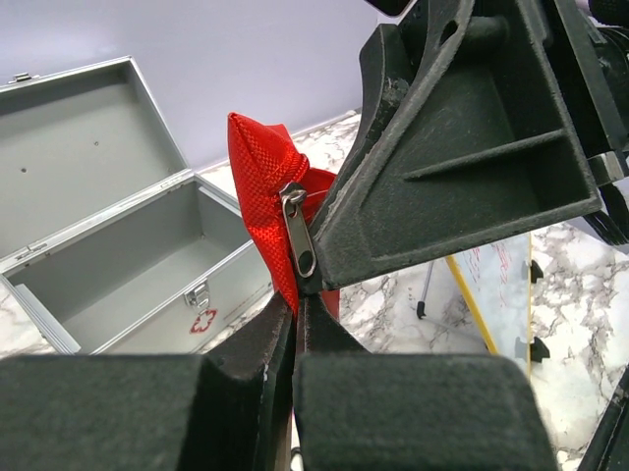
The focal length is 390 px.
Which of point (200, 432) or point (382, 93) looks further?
point (382, 93)

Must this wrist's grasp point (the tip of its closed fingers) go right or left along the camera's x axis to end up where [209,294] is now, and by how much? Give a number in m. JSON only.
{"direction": "left", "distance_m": 0.113}

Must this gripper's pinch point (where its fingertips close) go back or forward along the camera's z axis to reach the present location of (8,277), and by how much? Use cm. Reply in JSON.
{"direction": "forward", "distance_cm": 24.6}

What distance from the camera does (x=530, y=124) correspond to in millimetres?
117

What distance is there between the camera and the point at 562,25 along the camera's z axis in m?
0.12

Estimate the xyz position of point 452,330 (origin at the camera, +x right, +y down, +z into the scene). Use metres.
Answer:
(0.186, 0.124, 0.530)

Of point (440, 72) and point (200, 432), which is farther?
point (440, 72)

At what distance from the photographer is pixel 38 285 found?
42.8 centimetres

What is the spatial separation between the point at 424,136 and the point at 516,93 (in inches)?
1.38

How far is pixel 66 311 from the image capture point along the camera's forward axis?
0.48 m

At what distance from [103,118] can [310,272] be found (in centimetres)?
48.9

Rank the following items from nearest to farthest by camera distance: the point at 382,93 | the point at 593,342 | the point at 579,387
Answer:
1. the point at 382,93
2. the point at 579,387
3. the point at 593,342

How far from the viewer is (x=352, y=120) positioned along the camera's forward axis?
950mm

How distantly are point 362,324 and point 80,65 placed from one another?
51.2 cm

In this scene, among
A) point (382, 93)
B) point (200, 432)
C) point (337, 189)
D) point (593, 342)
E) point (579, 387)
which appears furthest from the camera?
point (593, 342)

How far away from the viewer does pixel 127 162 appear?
0.51 m

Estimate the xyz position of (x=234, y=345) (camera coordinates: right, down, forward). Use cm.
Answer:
(-1.8, 2.3, 8.4)

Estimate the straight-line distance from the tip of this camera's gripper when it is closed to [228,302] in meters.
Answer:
0.35

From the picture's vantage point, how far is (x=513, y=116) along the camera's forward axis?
0.12 meters

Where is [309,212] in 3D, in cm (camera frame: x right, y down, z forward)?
(-0.3, -0.9, 13.1)

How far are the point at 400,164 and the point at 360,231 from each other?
0.077ft

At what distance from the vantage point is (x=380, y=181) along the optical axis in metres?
0.11

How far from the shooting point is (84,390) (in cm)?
3.2

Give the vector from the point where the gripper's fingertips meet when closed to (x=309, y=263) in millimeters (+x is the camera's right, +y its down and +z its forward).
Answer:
(4, -12, -29)

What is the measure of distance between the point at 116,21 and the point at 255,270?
0.38 meters

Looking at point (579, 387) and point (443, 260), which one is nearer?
point (579, 387)

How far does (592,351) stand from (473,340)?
168 mm
